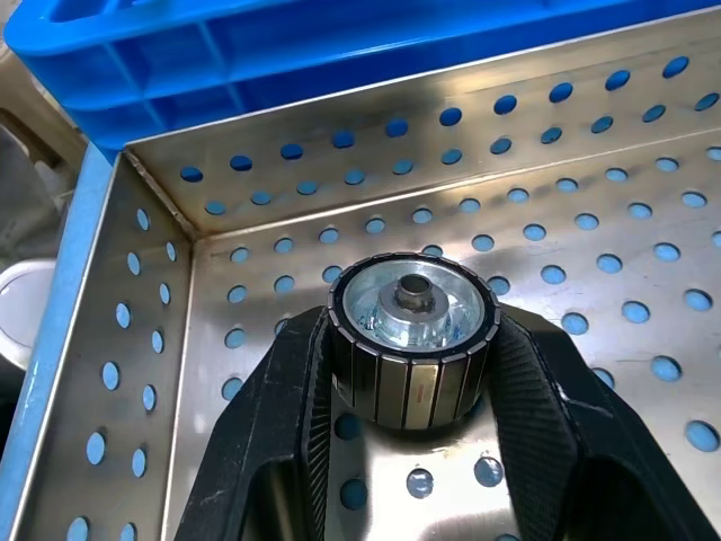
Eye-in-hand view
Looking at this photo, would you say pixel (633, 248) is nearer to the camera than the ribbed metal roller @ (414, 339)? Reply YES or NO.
NO

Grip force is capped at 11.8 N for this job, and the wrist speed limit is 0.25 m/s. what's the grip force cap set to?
11.8 N

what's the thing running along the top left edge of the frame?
It's a bright blue plastic crate or bin with a ribbed side.

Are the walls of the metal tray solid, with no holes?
No, they're perforated with rows of round holes.

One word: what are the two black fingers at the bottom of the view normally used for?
Gripping

